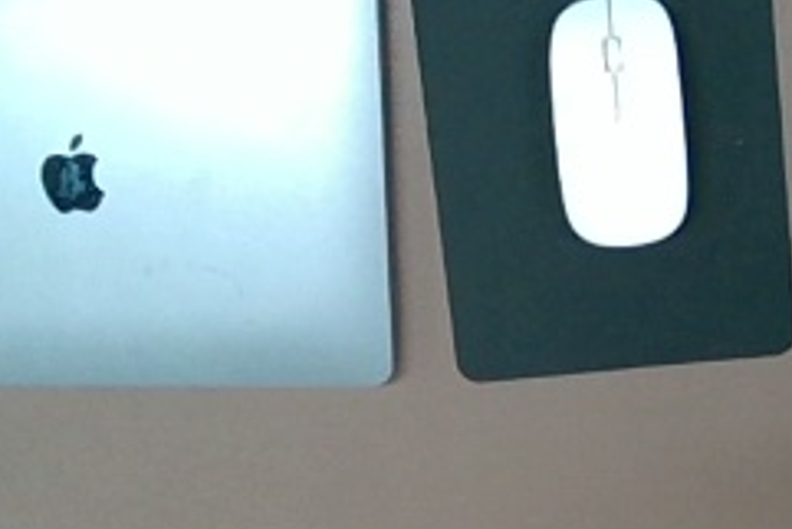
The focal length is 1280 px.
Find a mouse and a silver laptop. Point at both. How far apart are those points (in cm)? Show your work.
Mouse: pixel (619, 136), depth ≈ 57.8 cm
Silver laptop: pixel (67, 159), depth ≈ 60.2 cm
Difference in the image plane ≈ 26.1 cm
Depth difference = 60.2 - 57.8 = 2.4 cm
Straight-line distance = √(difference in the image plane² + depth difference²) = √(26.1² + 2.4²) = 26.2 cm
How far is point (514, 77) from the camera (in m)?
0.591
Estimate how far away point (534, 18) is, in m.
0.584
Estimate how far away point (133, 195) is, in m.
0.603
